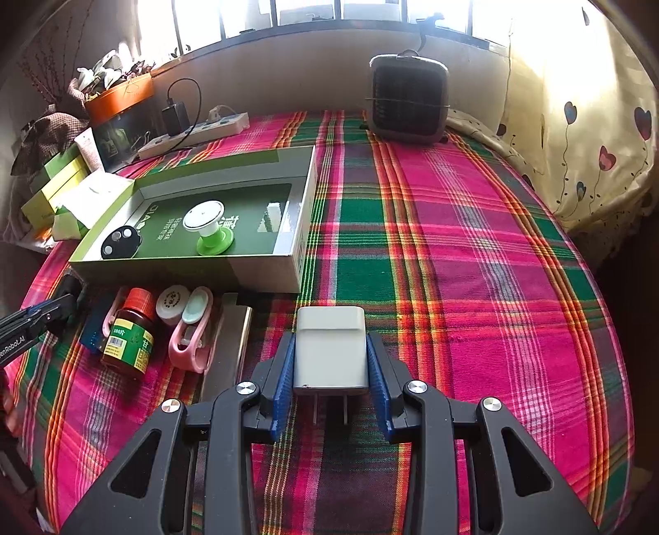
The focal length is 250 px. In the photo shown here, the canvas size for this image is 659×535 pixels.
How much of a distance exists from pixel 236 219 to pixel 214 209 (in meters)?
0.040

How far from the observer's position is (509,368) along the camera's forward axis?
11.6 cm

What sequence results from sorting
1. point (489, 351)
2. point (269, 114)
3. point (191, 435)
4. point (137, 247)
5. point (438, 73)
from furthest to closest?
point (269, 114)
point (438, 73)
point (137, 247)
point (489, 351)
point (191, 435)

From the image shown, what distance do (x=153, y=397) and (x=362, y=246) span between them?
179mm

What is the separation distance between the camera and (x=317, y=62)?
402mm

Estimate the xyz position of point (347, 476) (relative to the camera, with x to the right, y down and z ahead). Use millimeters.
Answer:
(9, 95, 92)

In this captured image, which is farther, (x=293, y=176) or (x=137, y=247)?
(x=293, y=176)

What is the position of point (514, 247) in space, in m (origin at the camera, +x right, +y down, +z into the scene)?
(0.165, -0.025, 0.179)

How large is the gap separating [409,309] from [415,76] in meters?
0.309

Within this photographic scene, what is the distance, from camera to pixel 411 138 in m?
0.313

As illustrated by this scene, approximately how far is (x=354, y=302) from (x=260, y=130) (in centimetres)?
39.9

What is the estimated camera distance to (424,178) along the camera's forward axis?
0.819 ft

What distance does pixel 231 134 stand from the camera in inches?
15.50

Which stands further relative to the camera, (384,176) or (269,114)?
(269,114)

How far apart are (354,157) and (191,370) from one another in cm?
28.1

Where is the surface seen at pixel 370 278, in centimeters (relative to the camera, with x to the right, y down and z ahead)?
(2.8, 0.2, 16.6)

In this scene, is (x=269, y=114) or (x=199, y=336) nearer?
(x=199, y=336)

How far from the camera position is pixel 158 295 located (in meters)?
0.144

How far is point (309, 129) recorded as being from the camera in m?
0.373

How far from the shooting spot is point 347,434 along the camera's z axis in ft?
0.348

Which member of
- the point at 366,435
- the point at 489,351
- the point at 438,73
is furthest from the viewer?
the point at 438,73

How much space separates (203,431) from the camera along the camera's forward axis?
6.3 cm
